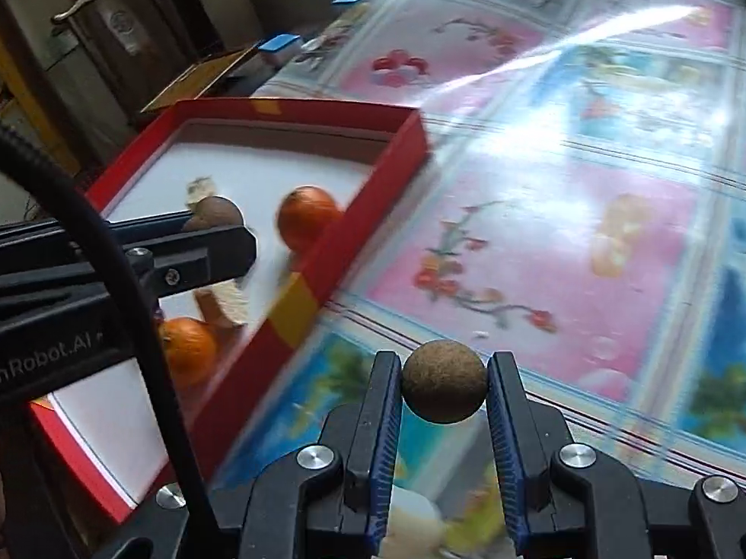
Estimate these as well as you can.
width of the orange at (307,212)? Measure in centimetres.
Close to 3.3 centimetres.
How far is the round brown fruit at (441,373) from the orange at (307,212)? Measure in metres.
It comes to 0.136 metres.
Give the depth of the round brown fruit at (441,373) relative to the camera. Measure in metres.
0.113 metres.
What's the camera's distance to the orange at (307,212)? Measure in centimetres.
The camera is 22.3 centimetres from the orange at (307,212).
